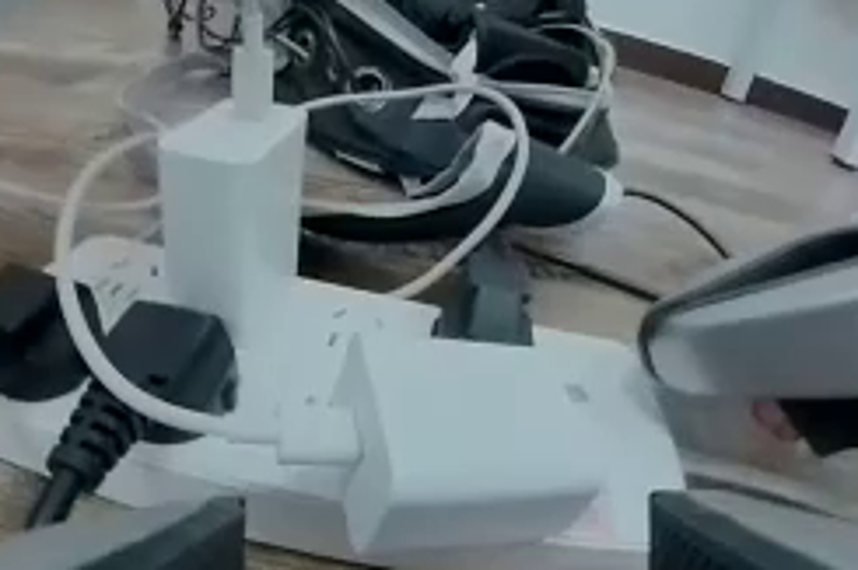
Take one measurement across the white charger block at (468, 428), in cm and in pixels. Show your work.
Actual span ≈ 4.6 cm
Opposite edges: (461, 346), (479, 544)
Span in pixels = √((479 − 461)² + (544 − 346)²) = 199 px
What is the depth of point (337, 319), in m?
0.181
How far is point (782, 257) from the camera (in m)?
0.172
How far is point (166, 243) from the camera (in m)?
0.138
